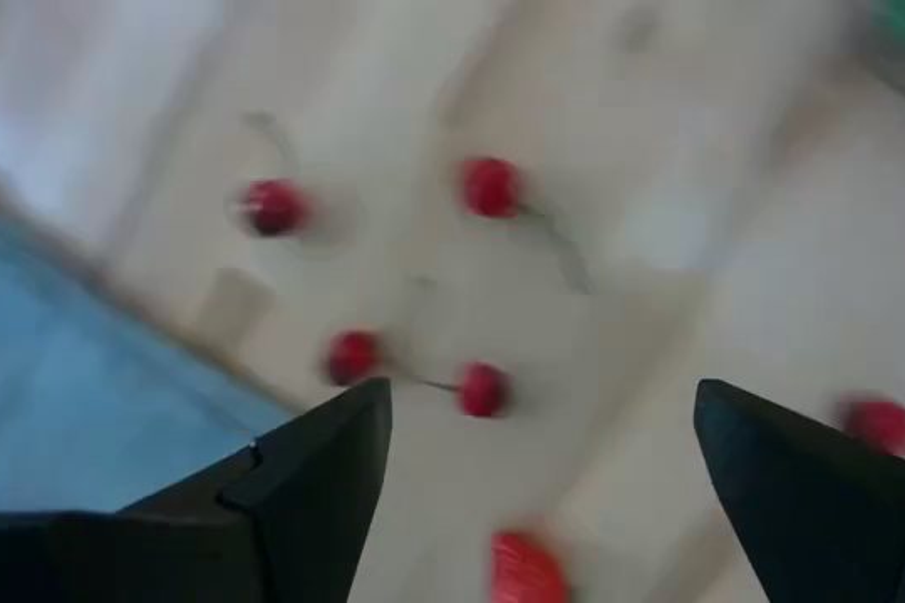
Reading this photo left to right like a line of text, which comes first, the small red cherry at [488, 173] or the small red berry at [880, 421]?
1) the small red cherry
2) the small red berry
Answer: 1
If I push the small red berry at [880, 421] from its left side, will it move toward the centre or away from the centre of the photo?
1) away from the centre
2) toward the centre
Answer: 1
